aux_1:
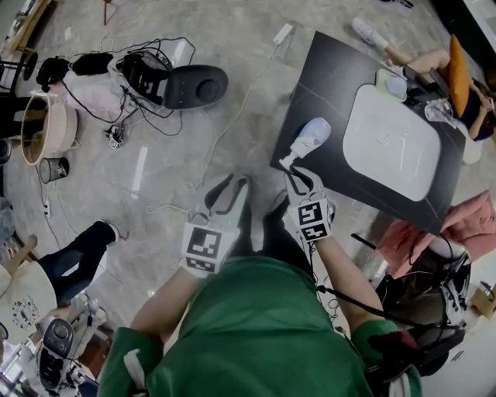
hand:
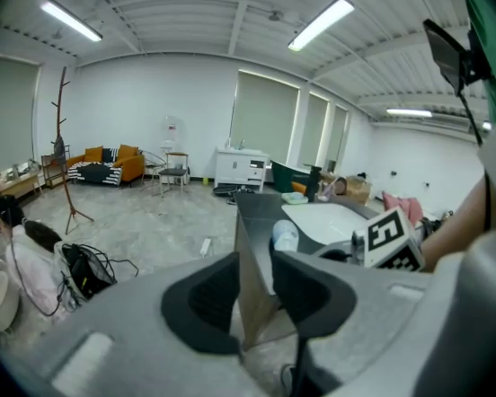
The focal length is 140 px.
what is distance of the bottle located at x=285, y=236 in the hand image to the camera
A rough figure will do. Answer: About 31 centimeters.
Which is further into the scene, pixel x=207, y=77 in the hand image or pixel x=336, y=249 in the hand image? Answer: I think pixel x=207, y=77 in the hand image.
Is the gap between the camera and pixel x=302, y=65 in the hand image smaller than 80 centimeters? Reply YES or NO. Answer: NO
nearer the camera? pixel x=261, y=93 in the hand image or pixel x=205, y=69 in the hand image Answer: Pixel x=205, y=69 in the hand image is closer to the camera.
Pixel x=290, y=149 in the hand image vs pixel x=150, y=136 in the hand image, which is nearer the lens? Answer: It's pixel x=150, y=136 in the hand image.
